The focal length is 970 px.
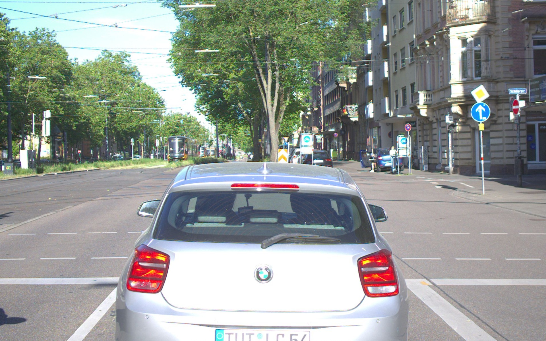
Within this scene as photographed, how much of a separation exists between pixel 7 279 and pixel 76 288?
1.06 m

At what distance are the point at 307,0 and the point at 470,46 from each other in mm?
16436

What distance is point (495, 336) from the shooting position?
319 inches

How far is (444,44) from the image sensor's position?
55642 mm

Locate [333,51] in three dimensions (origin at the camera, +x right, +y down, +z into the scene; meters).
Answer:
(4.17, -7.69, 65.32)

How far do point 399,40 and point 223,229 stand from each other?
70.5 metres

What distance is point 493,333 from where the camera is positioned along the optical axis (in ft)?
27.2

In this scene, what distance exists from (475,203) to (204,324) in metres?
22.3

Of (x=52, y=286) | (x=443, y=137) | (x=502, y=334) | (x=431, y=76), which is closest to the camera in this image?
(x=502, y=334)

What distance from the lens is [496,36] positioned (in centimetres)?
4880

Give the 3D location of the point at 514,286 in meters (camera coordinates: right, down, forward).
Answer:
(2.72, 1.33, 10.93)

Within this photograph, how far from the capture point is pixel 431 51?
6003 centimetres

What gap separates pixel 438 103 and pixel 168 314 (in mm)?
55919

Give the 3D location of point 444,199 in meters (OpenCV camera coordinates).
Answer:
(5.06, 0.95, 28.41)

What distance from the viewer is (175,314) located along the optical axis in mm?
5309

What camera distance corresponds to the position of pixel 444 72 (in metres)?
57.3

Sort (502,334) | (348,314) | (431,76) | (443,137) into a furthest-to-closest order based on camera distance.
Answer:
(431,76), (443,137), (502,334), (348,314)

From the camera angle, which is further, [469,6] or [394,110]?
[394,110]

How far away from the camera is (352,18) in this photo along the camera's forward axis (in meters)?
65.3

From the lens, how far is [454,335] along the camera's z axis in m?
8.07

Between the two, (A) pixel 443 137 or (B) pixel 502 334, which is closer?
(B) pixel 502 334

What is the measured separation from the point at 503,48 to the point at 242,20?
65.1 feet

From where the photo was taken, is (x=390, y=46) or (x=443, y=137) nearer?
(x=443, y=137)
